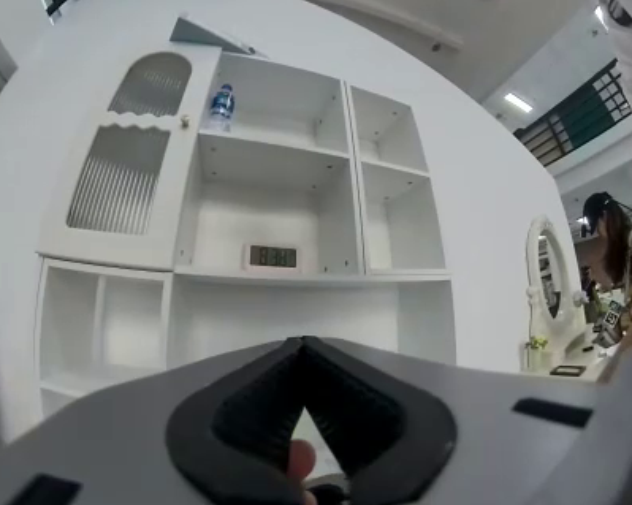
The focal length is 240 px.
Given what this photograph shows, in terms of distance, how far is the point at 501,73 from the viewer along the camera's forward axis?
2931mm

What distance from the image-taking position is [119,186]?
0.372 meters

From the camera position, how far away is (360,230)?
56.0 centimetres

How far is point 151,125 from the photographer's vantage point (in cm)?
40.4

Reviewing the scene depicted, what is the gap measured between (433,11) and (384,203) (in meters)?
4.609

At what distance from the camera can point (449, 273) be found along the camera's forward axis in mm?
635

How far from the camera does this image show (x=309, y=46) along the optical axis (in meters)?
0.972

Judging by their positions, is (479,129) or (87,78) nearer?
(87,78)

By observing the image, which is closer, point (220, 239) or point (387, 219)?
point (220, 239)

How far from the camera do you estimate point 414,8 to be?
8.729 ft

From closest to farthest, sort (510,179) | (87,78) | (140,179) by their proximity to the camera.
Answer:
(140,179) → (87,78) → (510,179)

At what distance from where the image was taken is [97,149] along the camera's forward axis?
35.9cm

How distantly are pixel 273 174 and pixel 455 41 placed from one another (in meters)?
5.224

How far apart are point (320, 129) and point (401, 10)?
14.155 feet

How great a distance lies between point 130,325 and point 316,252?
1.932 ft

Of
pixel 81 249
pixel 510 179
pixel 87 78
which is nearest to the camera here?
pixel 81 249

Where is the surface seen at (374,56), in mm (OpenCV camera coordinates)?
(378, -1154, 1127)

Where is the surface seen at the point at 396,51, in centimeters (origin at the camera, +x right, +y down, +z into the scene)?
(57.8, -132.2, 123.4)

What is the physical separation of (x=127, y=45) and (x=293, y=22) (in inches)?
36.34

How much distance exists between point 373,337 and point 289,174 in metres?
0.603

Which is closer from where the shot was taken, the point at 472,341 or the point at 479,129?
the point at 472,341

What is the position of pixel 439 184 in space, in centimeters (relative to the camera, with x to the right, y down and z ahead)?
(57.4, -29.8, 101.5)

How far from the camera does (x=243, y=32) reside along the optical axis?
86.5 cm
